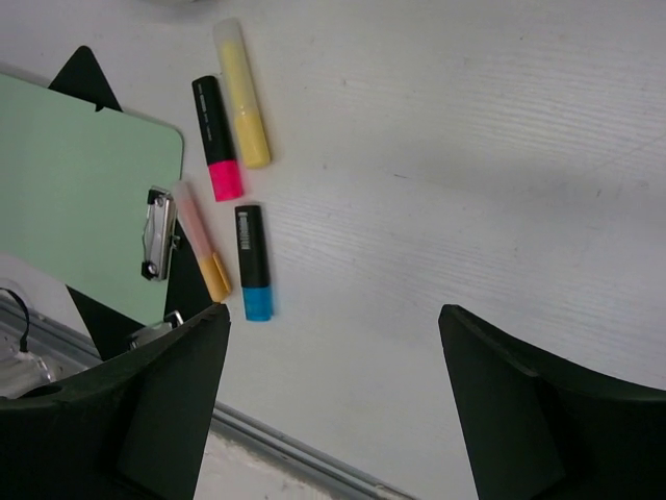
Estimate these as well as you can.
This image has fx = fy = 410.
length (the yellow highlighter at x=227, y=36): 122 mm
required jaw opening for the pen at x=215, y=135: 25 mm
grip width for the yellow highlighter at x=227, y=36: 21 mm
